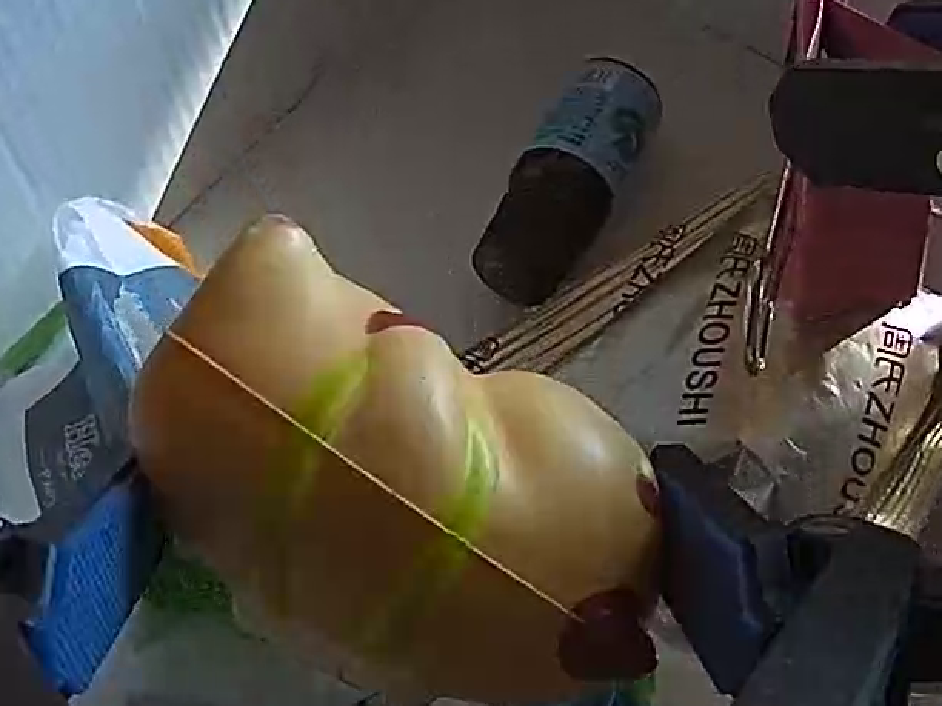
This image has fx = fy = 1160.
Lowering the maximum range of a depth filter until one of the soft yellow toy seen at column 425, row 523 or the small dark bottle seen at column 562, row 183 is dropped, which goes first?
Answer: the small dark bottle
If you slide a sheet of paper up over the printed photo from its bottom edge, which of the small dark bottle seen at column 562, row 183 or the soft yellow toy gets hidden first?
Answer: the soft yellow toy
